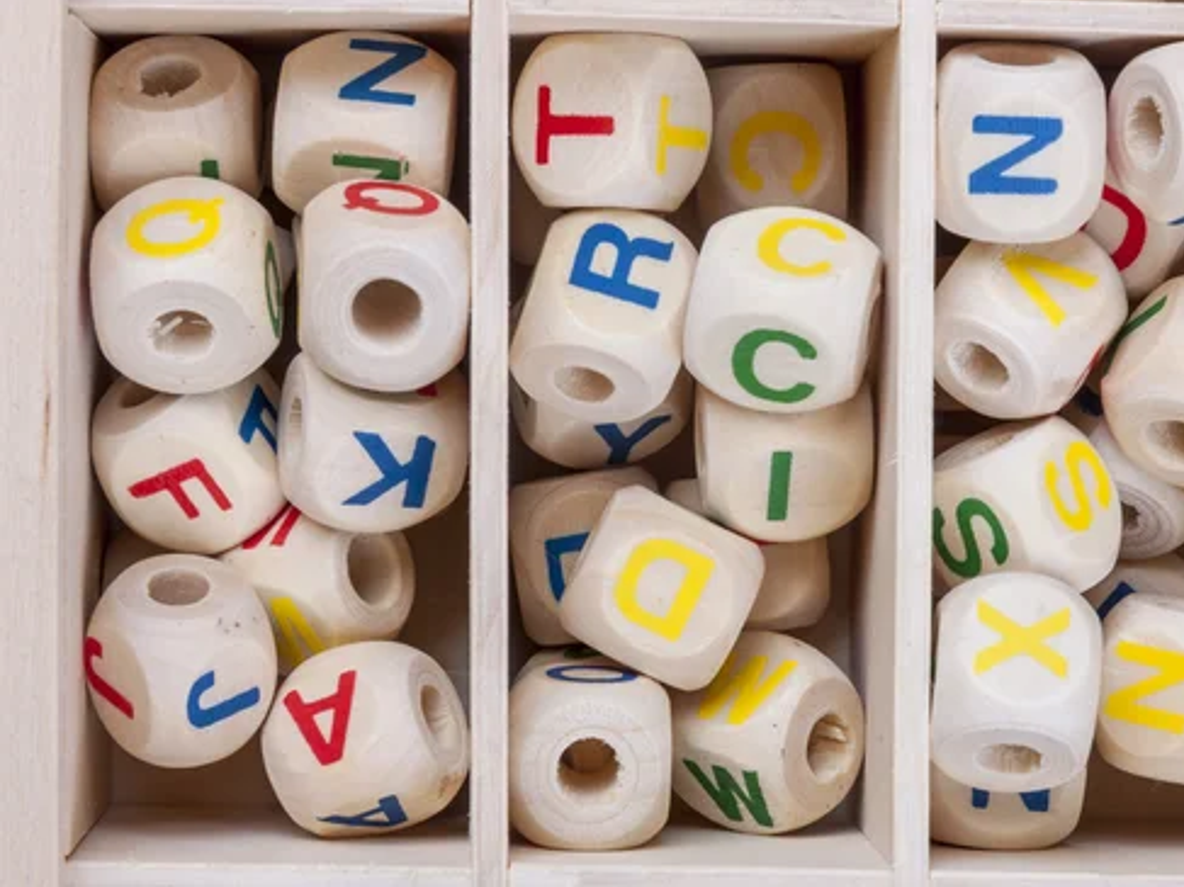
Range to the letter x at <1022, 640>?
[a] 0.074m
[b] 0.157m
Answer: b
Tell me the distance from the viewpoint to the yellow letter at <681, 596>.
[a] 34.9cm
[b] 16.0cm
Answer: b
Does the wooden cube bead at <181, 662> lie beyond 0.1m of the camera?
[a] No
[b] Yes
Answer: b
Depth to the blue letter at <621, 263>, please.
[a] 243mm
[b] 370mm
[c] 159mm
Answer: c
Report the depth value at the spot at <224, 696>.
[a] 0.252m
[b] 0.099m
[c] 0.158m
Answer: c
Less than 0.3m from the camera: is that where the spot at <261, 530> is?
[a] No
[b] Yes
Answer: b
